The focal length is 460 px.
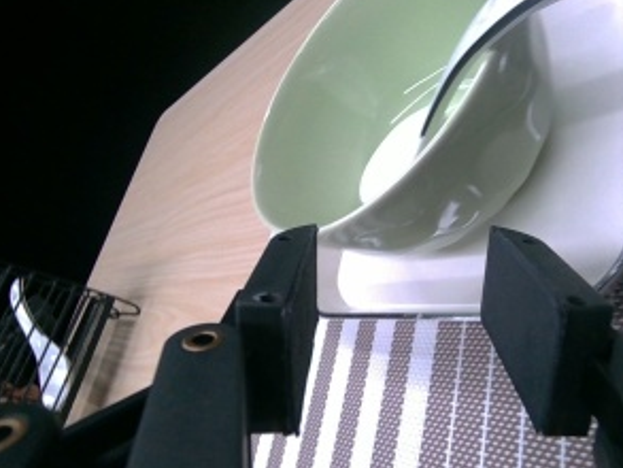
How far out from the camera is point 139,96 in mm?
1345

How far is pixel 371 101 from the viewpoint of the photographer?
0.692 feet

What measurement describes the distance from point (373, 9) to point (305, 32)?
9.73 inches

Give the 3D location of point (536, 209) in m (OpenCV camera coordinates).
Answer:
(0.080, -0.009, 0.156)

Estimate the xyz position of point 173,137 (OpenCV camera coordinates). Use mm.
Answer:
(-188, -133, 653)

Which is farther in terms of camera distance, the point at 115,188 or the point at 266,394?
the point at 115,188

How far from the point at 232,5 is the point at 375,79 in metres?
1.503

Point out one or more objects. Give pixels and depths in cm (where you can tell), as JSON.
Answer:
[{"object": "bowl", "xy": [385, 111], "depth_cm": 21.2}, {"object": "basket", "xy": [1, 335]}]

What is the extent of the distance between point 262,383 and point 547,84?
12.6 centimetres

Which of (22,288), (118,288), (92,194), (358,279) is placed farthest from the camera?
(92,194)

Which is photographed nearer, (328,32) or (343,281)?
(328,32)

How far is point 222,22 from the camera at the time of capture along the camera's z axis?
58.86 inches

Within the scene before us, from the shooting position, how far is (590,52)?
164mm

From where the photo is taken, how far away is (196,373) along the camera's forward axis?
6.3 cm

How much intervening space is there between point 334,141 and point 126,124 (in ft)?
4.112

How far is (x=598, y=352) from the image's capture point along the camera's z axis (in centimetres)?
6.6

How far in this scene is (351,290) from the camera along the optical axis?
0.726 feet

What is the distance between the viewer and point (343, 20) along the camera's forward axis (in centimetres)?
19.8
